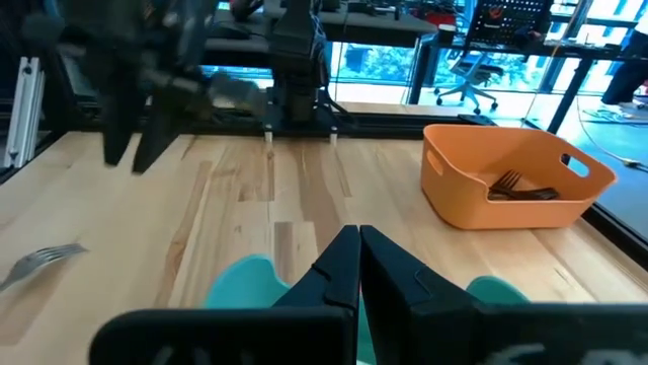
The gripper must shift which way to line up with the fork located at (42, 258), left or right?

left

From the tips of the fingers, how far forward along the approach axis is the fork located at (42, 258)?

14.5 centimeters

Point the gripper at the fork located at (42, 258): going by the camera picture, up or down?

down

